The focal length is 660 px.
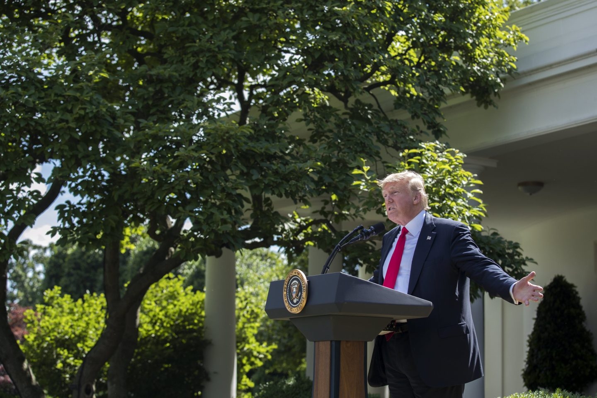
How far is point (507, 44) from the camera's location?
26.1 ft

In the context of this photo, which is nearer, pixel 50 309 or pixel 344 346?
pixel 344 346

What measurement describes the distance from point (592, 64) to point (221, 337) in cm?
691

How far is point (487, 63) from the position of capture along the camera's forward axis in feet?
25.1

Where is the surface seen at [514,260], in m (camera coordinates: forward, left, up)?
(6.80, -2.22, -0.63)

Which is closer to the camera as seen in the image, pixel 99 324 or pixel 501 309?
pixel 99 324

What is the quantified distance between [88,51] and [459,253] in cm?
504

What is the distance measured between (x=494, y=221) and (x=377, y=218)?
2.89m

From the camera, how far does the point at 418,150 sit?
21.5 ft

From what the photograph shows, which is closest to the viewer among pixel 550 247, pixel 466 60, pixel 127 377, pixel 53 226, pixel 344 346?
pixel 344 346

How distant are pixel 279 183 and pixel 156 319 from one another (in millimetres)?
5935

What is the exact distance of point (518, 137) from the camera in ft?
26.0

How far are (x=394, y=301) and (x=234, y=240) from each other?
13.1 ft

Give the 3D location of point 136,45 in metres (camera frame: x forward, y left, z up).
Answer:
(8.31, 2.03, 1.92)

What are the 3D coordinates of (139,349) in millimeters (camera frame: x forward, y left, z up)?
(11141, 2679, -2532)

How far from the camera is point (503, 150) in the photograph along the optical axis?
331 inches

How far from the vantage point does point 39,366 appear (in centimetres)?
1109

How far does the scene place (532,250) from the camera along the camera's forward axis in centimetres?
1355

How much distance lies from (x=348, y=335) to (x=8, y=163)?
4.83 metres

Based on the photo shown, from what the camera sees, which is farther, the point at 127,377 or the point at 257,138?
the point at 127,377

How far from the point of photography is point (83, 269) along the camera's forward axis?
28.9 metres

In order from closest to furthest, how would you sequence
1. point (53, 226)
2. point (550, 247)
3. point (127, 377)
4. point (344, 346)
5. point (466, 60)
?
point (344, 346), point (53, 226), point (466, 60), point (127, 377), point (550, 247)

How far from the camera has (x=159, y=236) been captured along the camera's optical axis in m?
8.28
